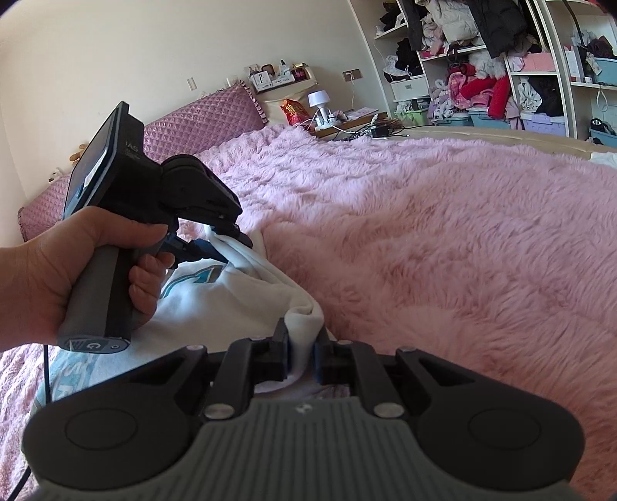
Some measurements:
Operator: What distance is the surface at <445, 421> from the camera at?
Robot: Estimated at 5 cm.
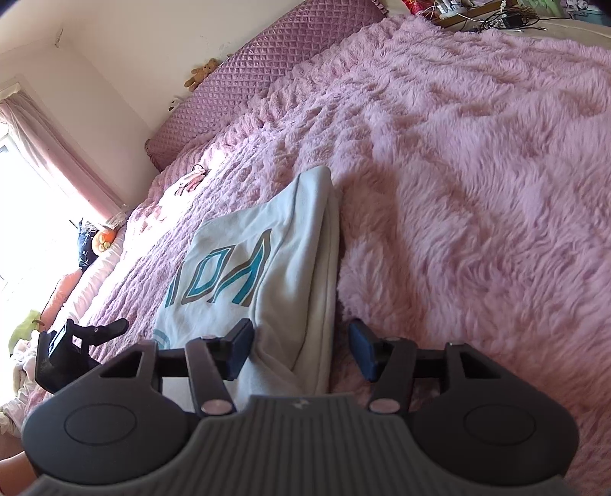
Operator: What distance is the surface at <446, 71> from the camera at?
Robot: Estimated at 30 cm.
